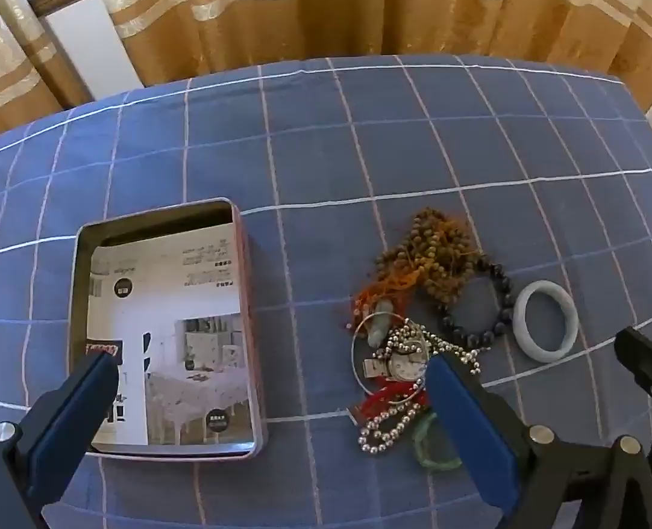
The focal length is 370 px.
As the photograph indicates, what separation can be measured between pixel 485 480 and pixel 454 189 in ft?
1.02

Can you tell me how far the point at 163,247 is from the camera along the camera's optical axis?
0.32 m

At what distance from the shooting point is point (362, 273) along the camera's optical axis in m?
0.31

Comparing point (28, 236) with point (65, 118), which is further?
point (65, 118)

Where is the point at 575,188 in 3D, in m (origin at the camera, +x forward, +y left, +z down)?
(0.350, -0.292, -0.081)

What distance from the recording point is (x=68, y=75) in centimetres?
62.5

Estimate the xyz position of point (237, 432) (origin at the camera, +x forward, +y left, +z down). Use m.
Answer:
(0.259, 0.064, 0.131)

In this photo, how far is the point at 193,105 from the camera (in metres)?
0.38

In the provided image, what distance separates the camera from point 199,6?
0.51 m

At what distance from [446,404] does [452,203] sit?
0.27m

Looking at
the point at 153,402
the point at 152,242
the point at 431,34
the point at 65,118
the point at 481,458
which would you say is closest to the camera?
the point at 481,458

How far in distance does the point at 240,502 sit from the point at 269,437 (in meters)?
0.06

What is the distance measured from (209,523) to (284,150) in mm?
349

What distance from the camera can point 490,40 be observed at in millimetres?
686

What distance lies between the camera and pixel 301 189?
0.34 metres

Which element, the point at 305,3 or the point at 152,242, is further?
the point at 305,3

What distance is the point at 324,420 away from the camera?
0.27m

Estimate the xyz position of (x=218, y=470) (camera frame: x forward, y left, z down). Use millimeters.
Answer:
(248, 77, 162)

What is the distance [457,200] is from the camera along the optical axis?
341 millimetres

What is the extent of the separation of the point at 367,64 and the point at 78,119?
1.258ft

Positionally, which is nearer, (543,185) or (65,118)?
(543,185)

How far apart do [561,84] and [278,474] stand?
59.4cm

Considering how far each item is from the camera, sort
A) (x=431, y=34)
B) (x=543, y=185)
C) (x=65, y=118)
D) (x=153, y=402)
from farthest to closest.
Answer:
(x=431, y=34)
(x=65, y=118)
(x=543, y=185)
(x=153, y=402)
